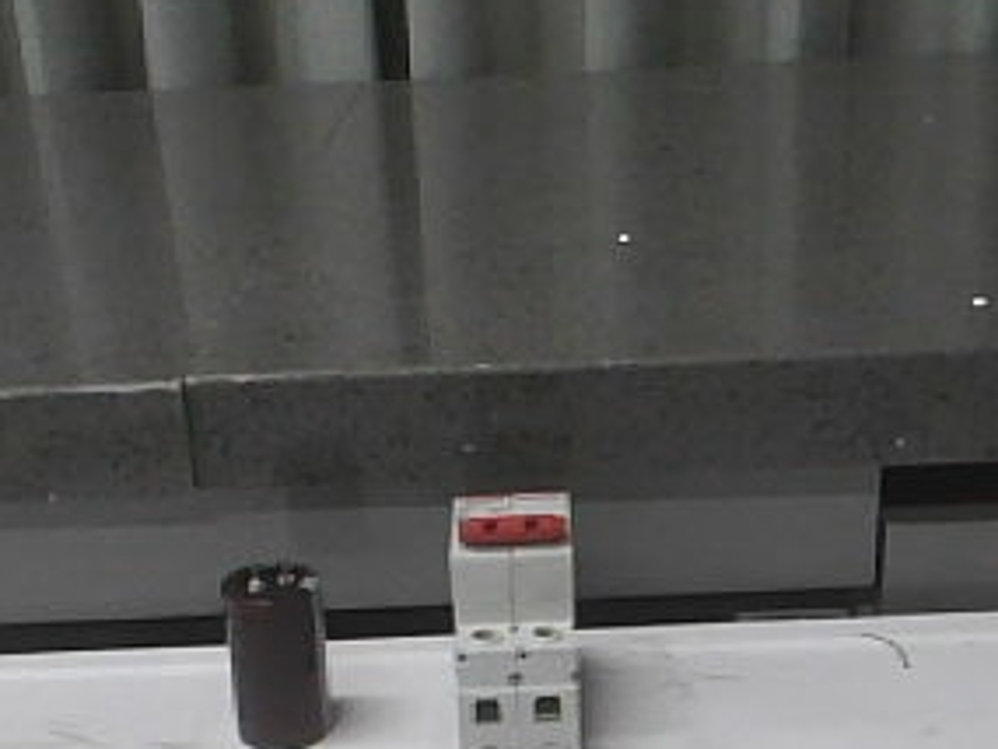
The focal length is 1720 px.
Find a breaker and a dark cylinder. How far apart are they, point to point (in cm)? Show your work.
Breaker: pixel (509, 540), depth ≈ 49.6 cm
Dark cylinder: pixel (274, 617), depth ≈ 51.4 cm
Difference across the image ≈ 7.3 cm
Depth difference = 51.4 - 49.6 = 1.8 cm
Distance = sqrt(difference across the image^2 + depth difference^2) = sqrt(7.3^2 + 1.8^2) = 7.5 cm
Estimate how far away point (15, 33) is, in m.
1.165
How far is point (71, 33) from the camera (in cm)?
115.6
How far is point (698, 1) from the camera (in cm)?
116.4
